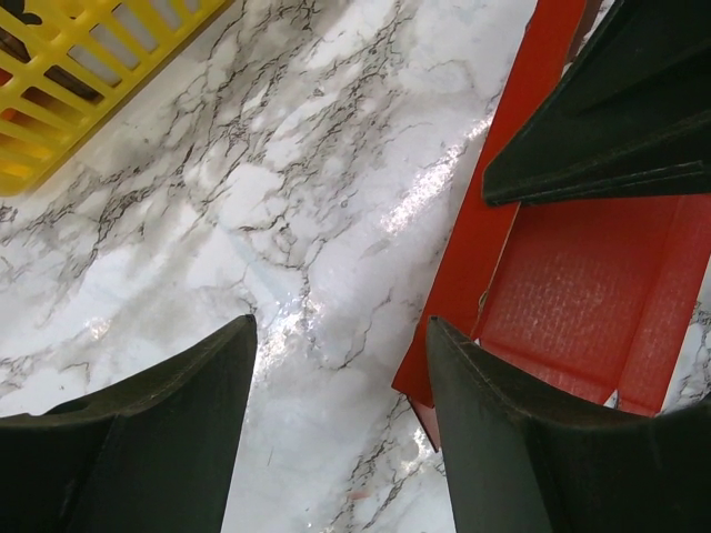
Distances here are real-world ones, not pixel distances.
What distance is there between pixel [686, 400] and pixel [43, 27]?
I'd say 366 mm.
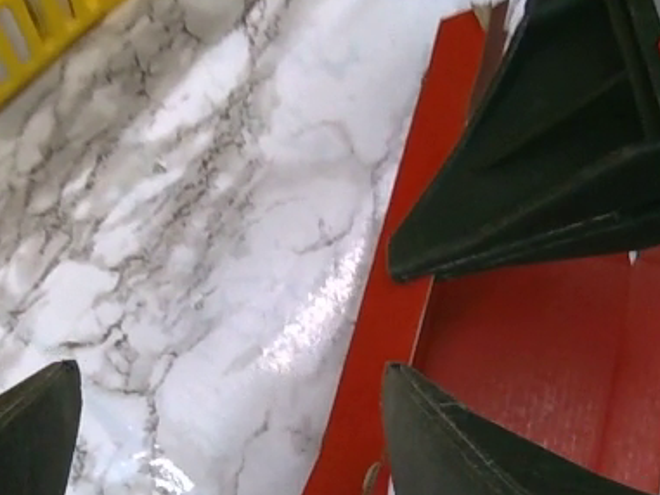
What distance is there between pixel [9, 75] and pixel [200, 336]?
I'd say 149 mm.
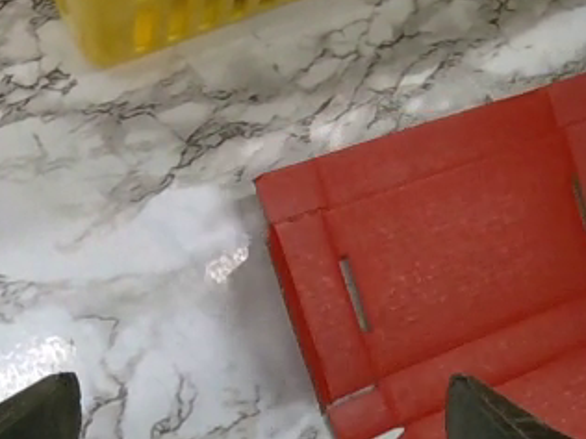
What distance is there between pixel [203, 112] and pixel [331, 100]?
I'd say 60 mm.
